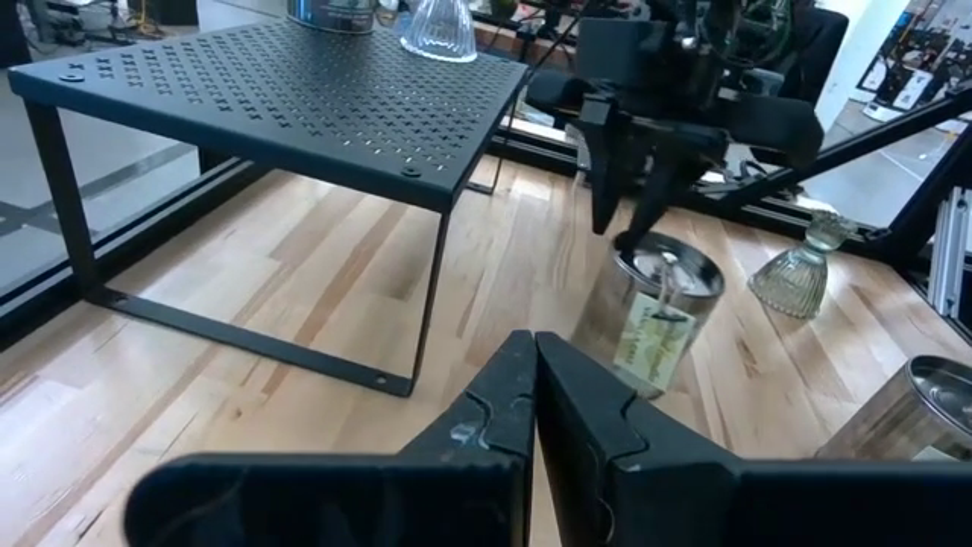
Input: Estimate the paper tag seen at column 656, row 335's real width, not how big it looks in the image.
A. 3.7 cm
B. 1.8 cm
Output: A.
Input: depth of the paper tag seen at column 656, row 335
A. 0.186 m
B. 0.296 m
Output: B.
